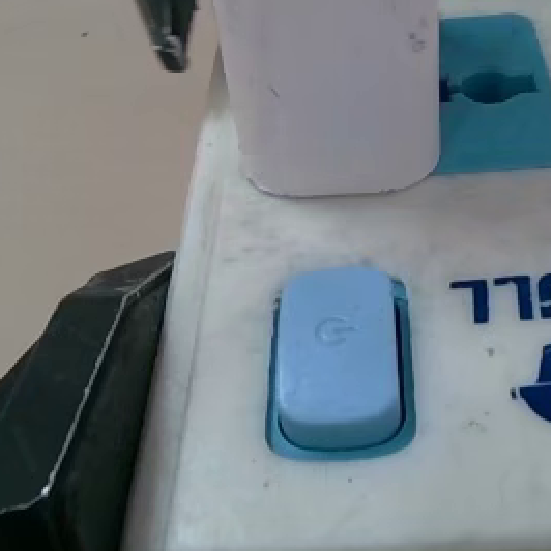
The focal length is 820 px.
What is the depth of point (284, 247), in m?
0.087
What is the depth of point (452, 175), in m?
0.093
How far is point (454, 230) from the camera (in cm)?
8.7
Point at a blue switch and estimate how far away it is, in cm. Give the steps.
Location: (334, 351)
Endpoints: (274, 362), (398, 356)
Span in the image = sqrt((398 - 274)^2 + (362 - 356)^2) = 124 px
Real span ≈ 1.1 cm
Distance from the camera = focal length * real span / span in the image = 820 * 1.1 / 124 = 7.3 cm
